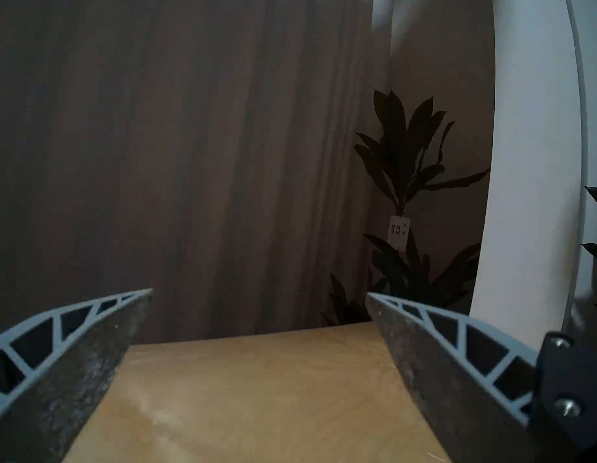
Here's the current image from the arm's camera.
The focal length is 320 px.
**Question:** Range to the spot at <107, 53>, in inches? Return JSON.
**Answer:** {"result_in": 29.2}

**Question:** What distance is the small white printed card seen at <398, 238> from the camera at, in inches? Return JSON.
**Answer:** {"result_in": 48.8}

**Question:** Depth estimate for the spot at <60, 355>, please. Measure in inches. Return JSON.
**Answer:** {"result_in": 2.4}

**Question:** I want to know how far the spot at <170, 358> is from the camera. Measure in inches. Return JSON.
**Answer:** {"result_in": 15.1}

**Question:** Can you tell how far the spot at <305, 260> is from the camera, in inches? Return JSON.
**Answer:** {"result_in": 50.8}

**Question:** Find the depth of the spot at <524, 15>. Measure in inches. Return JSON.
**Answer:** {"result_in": 28.0}

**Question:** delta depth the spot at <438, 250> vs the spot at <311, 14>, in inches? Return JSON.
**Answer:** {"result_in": 9.1}

